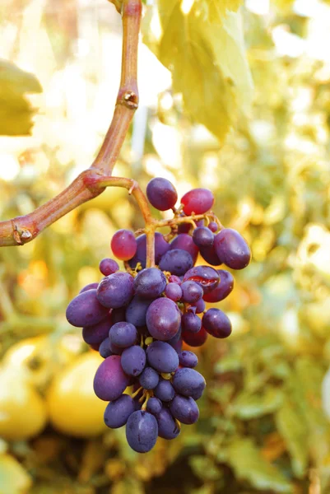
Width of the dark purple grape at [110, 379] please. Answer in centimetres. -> Best guess: 1.9 centimetres.
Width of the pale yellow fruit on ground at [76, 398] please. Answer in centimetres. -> Best guess: 8.7 centimetres.
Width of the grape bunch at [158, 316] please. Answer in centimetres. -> Best guess: 8.6 centimetres.
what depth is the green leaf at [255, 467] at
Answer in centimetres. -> 76.2 centimetres or so.
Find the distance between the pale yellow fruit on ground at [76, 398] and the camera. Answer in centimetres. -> Somewhere near 79.4 centimetres.
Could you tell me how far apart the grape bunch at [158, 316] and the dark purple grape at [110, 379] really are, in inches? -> It's about 1.8 inches.
